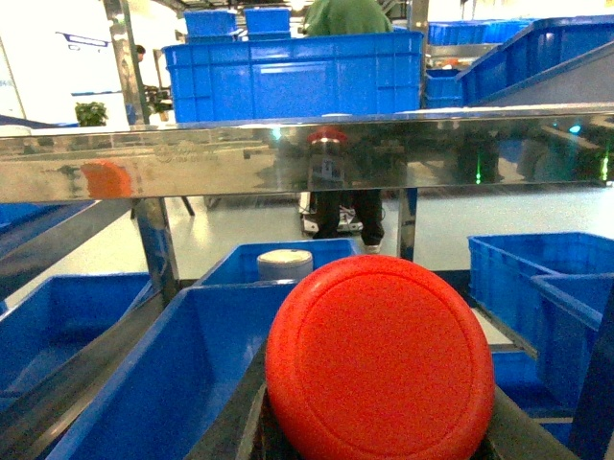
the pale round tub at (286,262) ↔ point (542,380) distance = 58 cm
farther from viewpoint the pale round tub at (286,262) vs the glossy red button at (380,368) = the pale round tub
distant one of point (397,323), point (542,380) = point (542,380)
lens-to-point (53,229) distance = 64 cm
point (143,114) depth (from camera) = 91 cm
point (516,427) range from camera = 6 cm
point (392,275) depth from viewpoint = 7 cm
